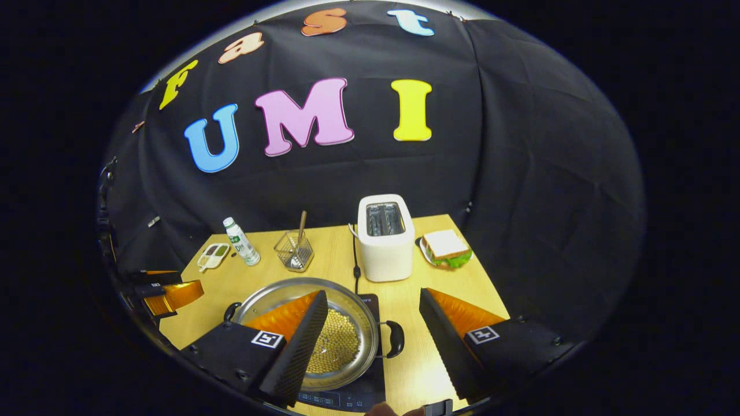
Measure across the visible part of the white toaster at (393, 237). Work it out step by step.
True span: about 12.2 cm
Edges: (358, 241), (415, 235)
Span in the image = sqrt((415 - 358)^2 + (241 - 235)^2) = 57 px
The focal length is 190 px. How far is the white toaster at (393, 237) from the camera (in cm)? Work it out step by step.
Distance = focal length * true span / span in the image = 190 * 12.2 / 57 = 40.7 cm
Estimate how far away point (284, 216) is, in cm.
82.6
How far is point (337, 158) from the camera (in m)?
0.71
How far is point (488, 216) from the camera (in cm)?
83.2
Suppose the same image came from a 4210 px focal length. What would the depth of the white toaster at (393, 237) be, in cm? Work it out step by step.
Distance = focal length * true span / span in the image = 4210 * 12.2 / 57 = 901.1 cm
